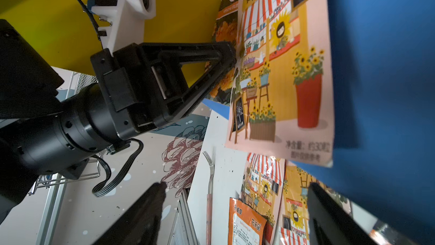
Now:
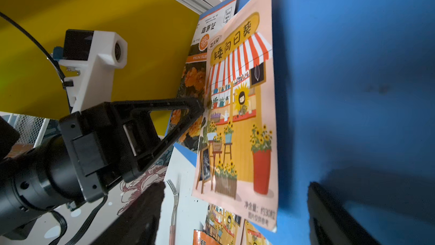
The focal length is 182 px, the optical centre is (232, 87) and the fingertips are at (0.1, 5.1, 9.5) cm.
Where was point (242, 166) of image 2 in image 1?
[282, 104]
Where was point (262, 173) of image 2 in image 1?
[309, 104]
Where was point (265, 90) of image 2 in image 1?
[313, 4]
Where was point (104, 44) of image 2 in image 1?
out of view
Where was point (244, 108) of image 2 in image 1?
[283, 40]
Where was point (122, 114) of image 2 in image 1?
[150, 56]
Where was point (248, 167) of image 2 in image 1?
[290, 103]
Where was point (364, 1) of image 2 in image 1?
out of view
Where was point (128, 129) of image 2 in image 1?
[156, 72]
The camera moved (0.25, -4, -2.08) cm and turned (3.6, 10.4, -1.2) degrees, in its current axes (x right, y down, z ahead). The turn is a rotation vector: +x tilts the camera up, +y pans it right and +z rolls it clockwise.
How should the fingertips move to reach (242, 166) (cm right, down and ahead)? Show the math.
Match in image 1: (282, 104)
Lens distortion: small, but non-square pixels can throw off triangulation
Estimated depth ≈ 13.1 cm
Right of the camera ≈ 0.7 cm
Down from the camera ≈ 5.3 cm
From the fingertips = (right, down, depth) - fingertips = (0.7, 5.3, 13.1) - (0.1, 5.1, 9.5) = (0.6, 0.2, 3.6) cm
If I closed now, would that point be between the fingertips? no
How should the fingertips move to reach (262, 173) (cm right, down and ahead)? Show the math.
Match in image 1: (309, 104)
Lens distortion: small, but non-square pixels can throw off triangulation
Estimated depth ≈ 11.5 cm
Right of the camera ≈ 1.9 cm
Down from the camera ≈ 5.0 cm
From the fingertips = (right, down, depth) - fingertips = (1.9, 5.0, 11.5) - (0.1, 5.1, 9.5) = (1.8, -0.1, 2.0) cm
If I closed now, would that point be between the fingertips? no
